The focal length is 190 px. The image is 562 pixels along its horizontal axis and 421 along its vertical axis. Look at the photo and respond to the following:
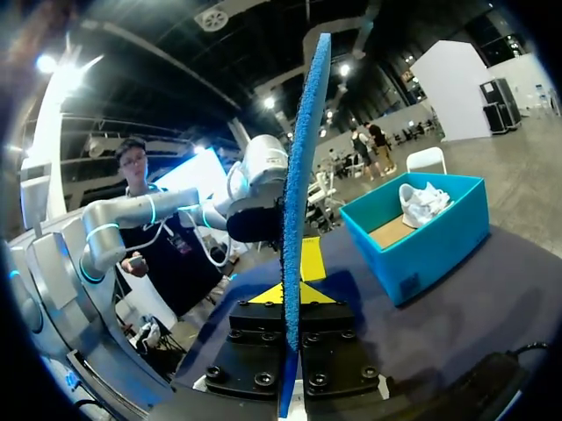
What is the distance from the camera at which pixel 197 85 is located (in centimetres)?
380.5

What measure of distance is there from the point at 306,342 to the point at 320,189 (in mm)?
3223

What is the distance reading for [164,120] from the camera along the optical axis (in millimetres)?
4253

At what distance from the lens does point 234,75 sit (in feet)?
13.665

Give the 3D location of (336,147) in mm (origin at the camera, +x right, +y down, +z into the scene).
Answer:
(1664, -2608, 6636)

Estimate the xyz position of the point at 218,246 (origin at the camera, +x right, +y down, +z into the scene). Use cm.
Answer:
(-163.2, 67.9, 375.2)

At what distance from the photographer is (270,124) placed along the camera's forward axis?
6.395 meters

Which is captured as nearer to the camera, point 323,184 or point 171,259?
point 171,259

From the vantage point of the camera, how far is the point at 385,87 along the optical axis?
16.795 ft

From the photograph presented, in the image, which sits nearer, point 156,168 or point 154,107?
point 154,107

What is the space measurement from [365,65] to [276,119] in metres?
4.425

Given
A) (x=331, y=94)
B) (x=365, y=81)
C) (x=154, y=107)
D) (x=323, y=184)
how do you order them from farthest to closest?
1. (x=331, y=94)
2. (x=365, y=81)
3. (x=154, y=107)
4. (x=323, y=184)

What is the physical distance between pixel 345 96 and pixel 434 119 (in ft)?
11.992

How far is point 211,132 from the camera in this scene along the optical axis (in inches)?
229.26

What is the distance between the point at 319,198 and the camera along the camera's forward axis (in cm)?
305.1

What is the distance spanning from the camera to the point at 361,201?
0.605m

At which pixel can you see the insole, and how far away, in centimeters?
[302,158], 6.3 centimeters

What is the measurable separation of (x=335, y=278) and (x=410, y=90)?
7.379 metres
